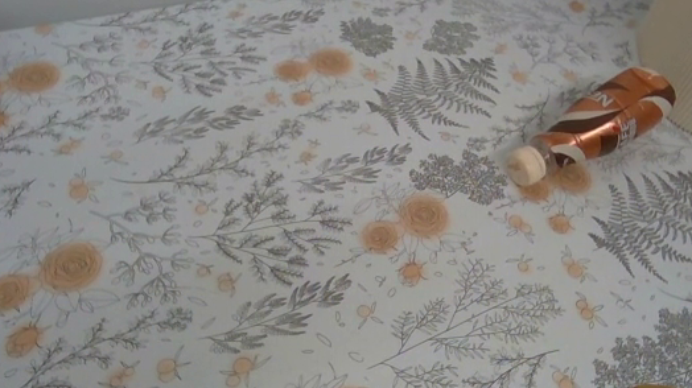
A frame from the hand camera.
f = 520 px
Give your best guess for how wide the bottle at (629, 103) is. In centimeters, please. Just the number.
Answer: 4.9
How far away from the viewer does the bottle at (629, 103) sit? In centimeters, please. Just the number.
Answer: 44.6
